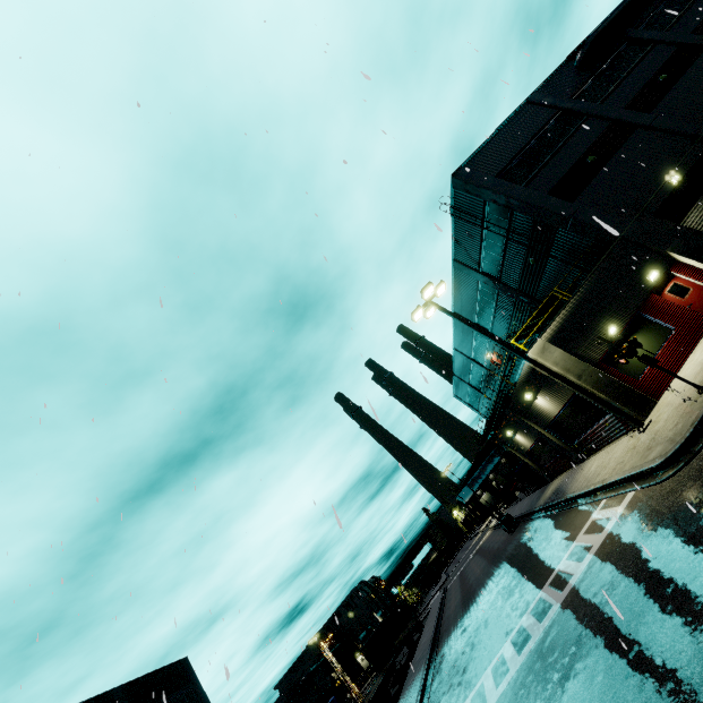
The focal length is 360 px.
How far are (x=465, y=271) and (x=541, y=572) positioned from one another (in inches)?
848

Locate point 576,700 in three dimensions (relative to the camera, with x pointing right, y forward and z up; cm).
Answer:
(396, 645, -609)

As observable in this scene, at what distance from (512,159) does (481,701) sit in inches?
1008

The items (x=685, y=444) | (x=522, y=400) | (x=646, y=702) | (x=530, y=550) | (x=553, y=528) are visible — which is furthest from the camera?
(x=522, y=400)

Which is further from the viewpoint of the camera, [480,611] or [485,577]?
[485,577]

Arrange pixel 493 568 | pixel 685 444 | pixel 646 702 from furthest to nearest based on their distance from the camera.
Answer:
1. pixel 493 568
2. pixel 685 444
3. pixel 646 702

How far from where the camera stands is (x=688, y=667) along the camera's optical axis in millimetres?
4744

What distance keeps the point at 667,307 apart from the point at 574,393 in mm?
5394

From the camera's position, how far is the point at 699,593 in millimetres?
5489

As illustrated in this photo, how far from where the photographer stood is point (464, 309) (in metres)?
34.7

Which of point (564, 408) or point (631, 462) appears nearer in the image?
point (631, 462)

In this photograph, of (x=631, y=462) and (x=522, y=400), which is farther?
(x=522, y=400)

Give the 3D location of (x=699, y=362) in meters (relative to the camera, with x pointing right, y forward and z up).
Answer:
(12.30, 12.85, -0.37)

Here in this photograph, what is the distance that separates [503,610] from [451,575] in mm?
62262

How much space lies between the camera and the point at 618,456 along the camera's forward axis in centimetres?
1407

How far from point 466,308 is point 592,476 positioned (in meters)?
20.7

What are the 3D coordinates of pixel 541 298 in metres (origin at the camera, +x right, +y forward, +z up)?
(13.59, 25.77, 3.84)

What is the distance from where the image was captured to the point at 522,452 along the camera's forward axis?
28.5 m

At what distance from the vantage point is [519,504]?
126 ft

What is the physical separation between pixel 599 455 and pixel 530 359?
6.73 meters

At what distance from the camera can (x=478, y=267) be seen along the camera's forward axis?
28.2 meters

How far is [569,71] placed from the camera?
24500 millimetres

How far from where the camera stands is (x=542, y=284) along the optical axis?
2463 centimetres
